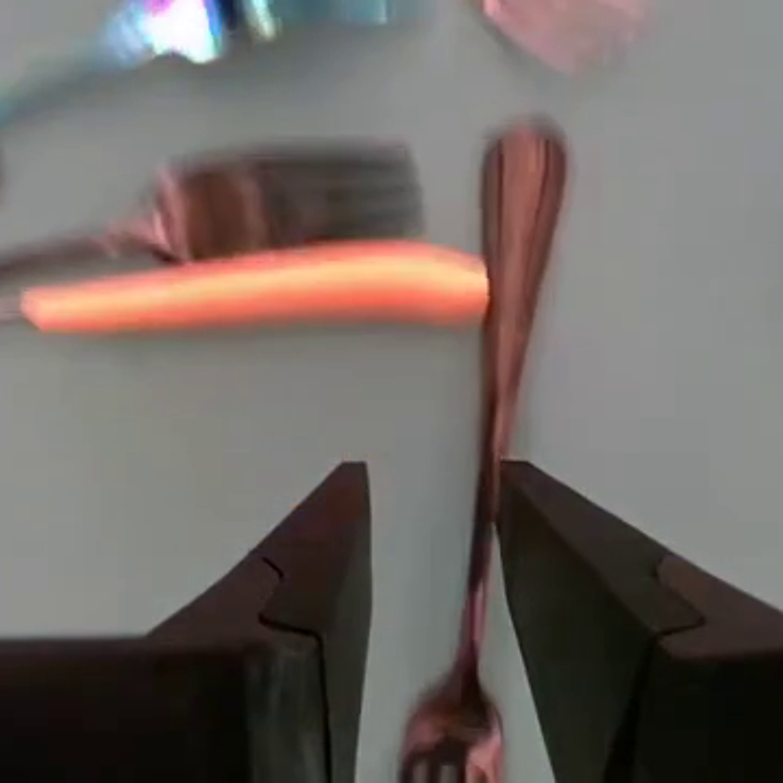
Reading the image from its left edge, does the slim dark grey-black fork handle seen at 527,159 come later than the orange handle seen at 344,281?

yes

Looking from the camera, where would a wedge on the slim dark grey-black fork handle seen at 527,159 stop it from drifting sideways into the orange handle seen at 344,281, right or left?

left

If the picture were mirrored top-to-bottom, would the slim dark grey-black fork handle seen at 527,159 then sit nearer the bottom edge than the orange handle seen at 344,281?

yes

